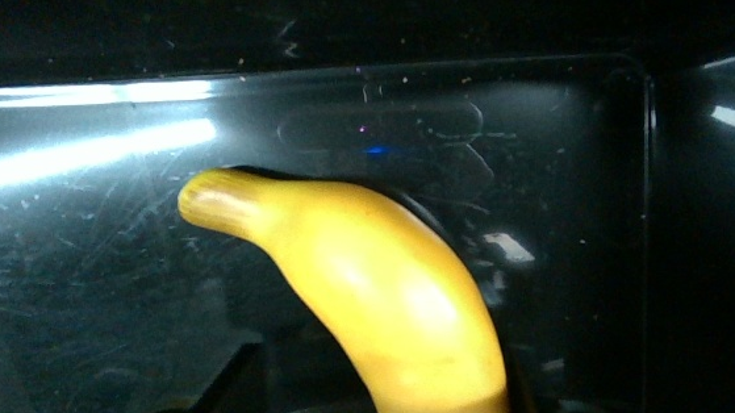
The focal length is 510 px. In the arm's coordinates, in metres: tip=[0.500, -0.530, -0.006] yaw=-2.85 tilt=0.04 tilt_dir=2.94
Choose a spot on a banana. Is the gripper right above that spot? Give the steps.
Banana: pixel (380, 279)
Spot straight below the gripper: (386, 382)
Error right in the image ≈ 0.001 m
Error up in the image ≈ 0.045 m
Image right, in the arm's axes = (cos(yaw), sin(yaw)) = (cos(-2.85), sin(-2.85)) = (-0.958, -0.287)
Image up, in the arm's axes = (-sin(yaw), cos(yaw)) = (0.287, -0.958)
Move = error right × image right + error up × image up = 0.001 × (-0.958, -0.287) + 0.045 × (0.287, -0.958) = (0.012, -0.043) m
Target = tip + move = (0.500, -0.530) + (0.012, -0.043) = (0.512, -0.573) m
Distance to move = √(0.012² + (-0.043)²) = 0.045 m
Lined up (within 0.02 m)? 0.045 ≥ 0.02, so no
